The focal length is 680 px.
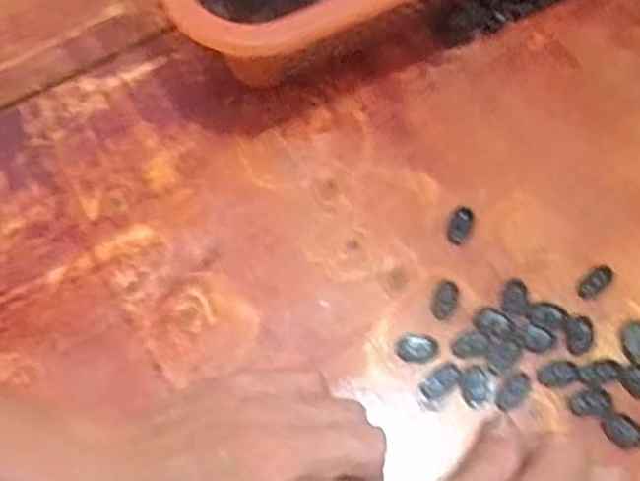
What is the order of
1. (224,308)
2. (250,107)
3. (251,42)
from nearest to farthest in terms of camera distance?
(251,42) → (224,308) → (250,107)

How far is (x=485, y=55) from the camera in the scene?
434mm

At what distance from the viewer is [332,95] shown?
41.4 centimetres

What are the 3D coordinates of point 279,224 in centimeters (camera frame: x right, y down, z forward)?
(-2.3, -0.9, 38.9)

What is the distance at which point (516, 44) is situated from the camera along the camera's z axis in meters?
0.438

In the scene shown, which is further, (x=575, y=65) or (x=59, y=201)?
(x=575, y=65)

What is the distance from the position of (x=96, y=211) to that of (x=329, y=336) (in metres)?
0.150

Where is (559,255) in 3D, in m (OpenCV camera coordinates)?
(0.136, 0.009, 0.386)

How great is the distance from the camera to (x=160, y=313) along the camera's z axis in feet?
1.195

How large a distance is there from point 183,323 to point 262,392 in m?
0.079

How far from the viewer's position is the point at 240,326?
14.35 inches

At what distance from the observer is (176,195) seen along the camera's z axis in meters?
0.391

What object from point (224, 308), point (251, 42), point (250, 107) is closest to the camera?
point (251, 42)

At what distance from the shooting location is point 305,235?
38.7 cm

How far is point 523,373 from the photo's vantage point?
1.175ft

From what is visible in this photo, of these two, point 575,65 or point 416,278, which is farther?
point 575,65

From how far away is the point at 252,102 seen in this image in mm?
412

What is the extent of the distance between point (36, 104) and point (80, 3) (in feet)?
0.250

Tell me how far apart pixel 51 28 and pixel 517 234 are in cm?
31.3

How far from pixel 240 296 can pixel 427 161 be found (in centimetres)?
13.7

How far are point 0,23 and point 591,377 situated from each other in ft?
1.335

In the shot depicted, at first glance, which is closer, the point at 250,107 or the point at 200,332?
the point at 200,332

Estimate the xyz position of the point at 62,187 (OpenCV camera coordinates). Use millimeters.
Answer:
(-148, -30, 391)
